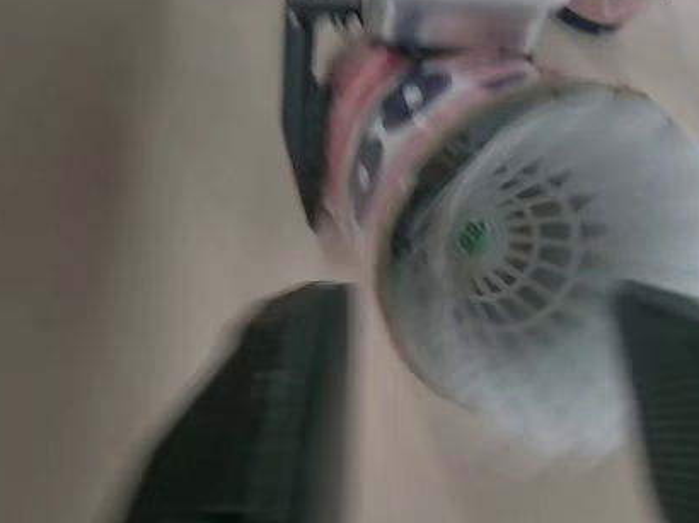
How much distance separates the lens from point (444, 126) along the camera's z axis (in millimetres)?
108

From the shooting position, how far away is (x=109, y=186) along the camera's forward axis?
0.758 feet

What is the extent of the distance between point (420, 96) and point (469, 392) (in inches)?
2.18

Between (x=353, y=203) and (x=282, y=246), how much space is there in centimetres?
10.4

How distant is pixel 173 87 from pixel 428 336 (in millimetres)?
175

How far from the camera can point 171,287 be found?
0.731ft

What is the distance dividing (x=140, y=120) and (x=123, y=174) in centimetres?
2.3

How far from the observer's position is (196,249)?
230mm

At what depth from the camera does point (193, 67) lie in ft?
0.847

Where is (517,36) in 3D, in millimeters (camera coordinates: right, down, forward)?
(37, -49, 141)

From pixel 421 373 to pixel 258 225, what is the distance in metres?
0.133

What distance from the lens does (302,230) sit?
0.243m

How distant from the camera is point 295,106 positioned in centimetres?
20.7

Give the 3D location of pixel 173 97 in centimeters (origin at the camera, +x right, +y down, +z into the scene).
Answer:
(-6.4, -6.0, 25.1)

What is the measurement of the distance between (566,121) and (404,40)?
47 mm

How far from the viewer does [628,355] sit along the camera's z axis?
103 millimetres

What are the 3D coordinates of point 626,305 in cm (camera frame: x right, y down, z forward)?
(4.6, 0.7, 10.6)

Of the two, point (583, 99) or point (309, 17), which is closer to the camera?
point (583, 99)

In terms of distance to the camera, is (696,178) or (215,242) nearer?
(696,178)

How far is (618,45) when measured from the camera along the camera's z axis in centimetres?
33.4
